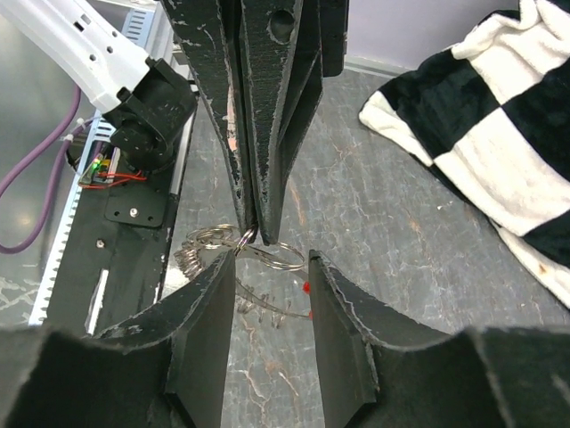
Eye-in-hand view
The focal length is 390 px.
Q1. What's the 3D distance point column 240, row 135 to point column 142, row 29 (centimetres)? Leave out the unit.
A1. 54.5

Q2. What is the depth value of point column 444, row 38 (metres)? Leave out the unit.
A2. 0.667

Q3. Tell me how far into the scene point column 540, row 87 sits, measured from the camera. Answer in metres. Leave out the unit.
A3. 0.471

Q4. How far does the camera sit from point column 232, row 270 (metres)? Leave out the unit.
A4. 0.138

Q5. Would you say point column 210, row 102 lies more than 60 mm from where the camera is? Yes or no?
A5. yes

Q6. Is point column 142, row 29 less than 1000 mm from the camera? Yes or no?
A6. yes

